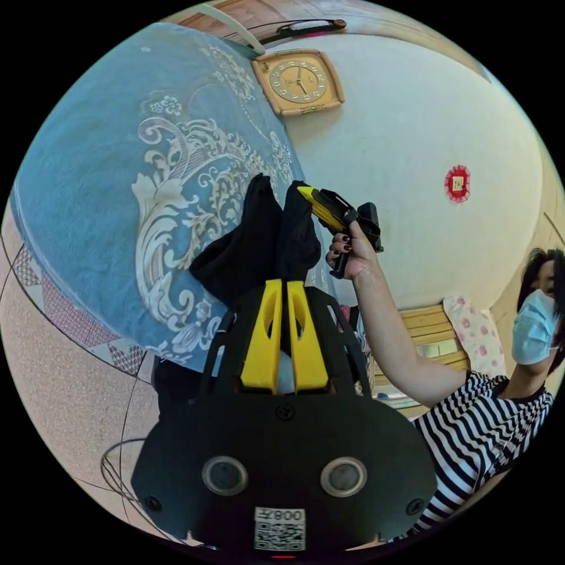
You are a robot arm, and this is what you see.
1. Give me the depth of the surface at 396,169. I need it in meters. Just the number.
0.846
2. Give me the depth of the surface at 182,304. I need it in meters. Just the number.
0.168
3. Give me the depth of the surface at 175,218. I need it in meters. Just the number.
0.168
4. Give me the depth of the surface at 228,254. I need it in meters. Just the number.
0.224
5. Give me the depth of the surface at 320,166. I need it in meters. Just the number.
0.966
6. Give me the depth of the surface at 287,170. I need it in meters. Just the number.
0.691
